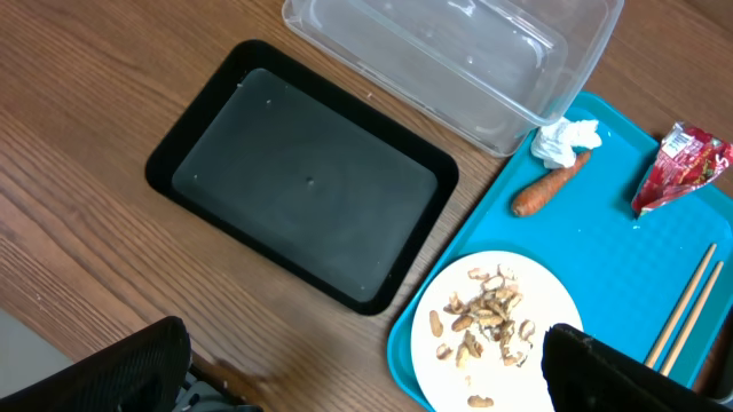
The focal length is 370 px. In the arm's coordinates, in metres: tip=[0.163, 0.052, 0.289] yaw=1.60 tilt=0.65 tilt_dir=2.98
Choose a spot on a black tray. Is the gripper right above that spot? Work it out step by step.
Black tray: at (281, 159)
Spot straight below the gripper: (323, 290)
Error right in the image ≈ -0.049 m
Error up in the image ≈ 0.137 m
Image right, in the arm's axes = (cos(yaw), sin(yaw)) = (cos(1.60), sin(1.60)) = (-0.029, 1.000)
Image up, in the arm's axes = (-sin(yaw), cos(yaw)) = (-1.000, -0.029)
Move = error right × image right + error up × image up = -0.049 × (-0.029, 1.000) + 0.137 × (-1.000, -0.029) = (-0.136, -0.053) m
New position = tip + move = (0.163, 0.052) + (-0.136, -0.053) = (0.027, -0.001) m
Distance to move = √((-0.136)² + (-0.053)²) = 0.146 m
Lined up (within 0.02 m)? 0.146 ≥ 0.02, so no
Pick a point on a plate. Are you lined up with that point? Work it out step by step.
Plate: at (515, 385)
Spot straight below the gripper: (323, 290)
Error right in the image ≈ 0.200 m
Error up in the image ≈ -0.095 m
Image right, in the arm's axes = (cos(yaw), sin(yaw)) = (cos(1.60), sin(1.60)) = (-0.029, 1.000)
Image up, in the arm's axes = (-sin(yaw), cos(yaw)) = (-1.000, -0.029)
Move = error right × image right + error up × image up = 0.200 × (-0.029, 1.000) + (-0.095) × (-1.000, -0.029) = (0.089, 0.203) m
New position = tip + move = (0.163, 0.052) + (0.089, 0.203) = (0.252, 0.255) m
Distance to move = √(0.089² + 0.203²) = 0.222 m
Lined up (within 0.02 m)? 0.222 ≥ 0.02, so no
